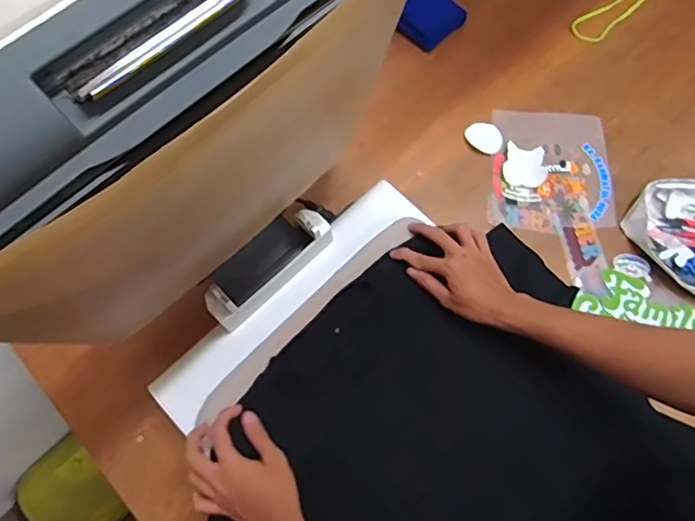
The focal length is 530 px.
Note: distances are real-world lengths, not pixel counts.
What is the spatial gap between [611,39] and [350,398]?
0.79m

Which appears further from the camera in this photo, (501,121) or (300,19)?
(501,121)

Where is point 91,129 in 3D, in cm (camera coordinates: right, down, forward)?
(-13.0, -6.7, 27.5)

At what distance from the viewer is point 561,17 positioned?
3.230 ft

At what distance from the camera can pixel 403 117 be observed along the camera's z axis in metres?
0.88

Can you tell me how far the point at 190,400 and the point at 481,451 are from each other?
390 mm

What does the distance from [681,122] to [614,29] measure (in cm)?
21.4

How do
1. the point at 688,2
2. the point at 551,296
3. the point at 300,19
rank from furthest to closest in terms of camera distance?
the point at 688,2
the point at 551,296
the point at 300,19

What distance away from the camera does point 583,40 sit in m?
0.94

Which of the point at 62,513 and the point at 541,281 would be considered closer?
the point at 541,281

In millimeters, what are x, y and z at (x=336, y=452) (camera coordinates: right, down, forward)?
(-14, 256, 722)

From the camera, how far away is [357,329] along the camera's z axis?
2.211 feet

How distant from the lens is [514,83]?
91.9cm

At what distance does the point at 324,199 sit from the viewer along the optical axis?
0.85 meters

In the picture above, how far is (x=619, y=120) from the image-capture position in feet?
2.90

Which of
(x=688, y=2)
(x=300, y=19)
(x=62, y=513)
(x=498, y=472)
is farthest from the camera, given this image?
(x=62, y=513)

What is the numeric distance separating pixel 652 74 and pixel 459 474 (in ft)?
2.48

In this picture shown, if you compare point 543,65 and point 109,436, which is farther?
point 543,65

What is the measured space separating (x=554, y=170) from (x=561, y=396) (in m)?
0.37

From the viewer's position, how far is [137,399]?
0.74 meters

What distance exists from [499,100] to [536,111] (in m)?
0.07

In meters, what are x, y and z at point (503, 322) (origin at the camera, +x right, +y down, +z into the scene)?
(0.181, 0.072, 0.611)

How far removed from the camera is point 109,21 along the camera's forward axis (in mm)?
286
